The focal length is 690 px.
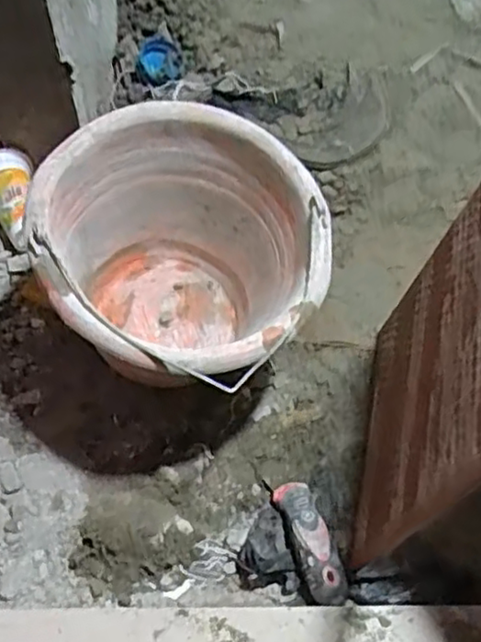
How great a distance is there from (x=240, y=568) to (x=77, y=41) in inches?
21.09

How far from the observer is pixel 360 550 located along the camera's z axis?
0.53 meters

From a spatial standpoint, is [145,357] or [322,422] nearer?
[145,357]

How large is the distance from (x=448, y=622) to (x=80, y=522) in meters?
0.32

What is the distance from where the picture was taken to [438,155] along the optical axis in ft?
2.85

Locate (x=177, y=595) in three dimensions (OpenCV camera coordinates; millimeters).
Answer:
(-55, 239, 565)

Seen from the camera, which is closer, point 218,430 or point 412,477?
point 412,477

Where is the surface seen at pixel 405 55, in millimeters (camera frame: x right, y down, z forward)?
(211, -338, 969)

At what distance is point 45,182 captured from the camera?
56.7 cm

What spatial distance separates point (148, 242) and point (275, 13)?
46.8 centimetres

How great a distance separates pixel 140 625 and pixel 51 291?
0.27 m

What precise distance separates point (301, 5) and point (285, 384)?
615 millimetres

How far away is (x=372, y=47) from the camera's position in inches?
38.62

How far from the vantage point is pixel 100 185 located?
2.087ft

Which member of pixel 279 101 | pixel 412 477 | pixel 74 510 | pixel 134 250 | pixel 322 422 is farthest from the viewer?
pixel 279 101

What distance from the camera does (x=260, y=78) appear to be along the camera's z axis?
0.96 m

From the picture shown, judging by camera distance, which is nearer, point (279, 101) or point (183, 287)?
point (183, 287)

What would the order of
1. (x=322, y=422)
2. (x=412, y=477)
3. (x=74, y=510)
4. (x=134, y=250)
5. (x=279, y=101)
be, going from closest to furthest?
1. (x=412, y=477)
2. (x=74, y=510)
3. (x=322, y=422)
4. (x=134, y=250)
5. (x=279, y=101)

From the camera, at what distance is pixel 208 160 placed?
667 mm

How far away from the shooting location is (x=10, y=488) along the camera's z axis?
60.2 cm

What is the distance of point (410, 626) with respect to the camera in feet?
1.70

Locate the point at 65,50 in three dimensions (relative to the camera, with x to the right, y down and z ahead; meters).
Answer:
(-0.164, -0.244, 0.661)

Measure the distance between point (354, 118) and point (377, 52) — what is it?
130mm
